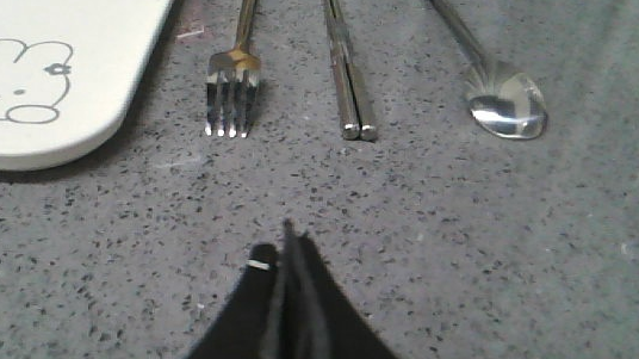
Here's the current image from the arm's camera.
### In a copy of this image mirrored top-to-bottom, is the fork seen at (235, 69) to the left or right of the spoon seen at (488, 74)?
Left

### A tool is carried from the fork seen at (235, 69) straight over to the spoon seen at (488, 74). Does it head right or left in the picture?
Right

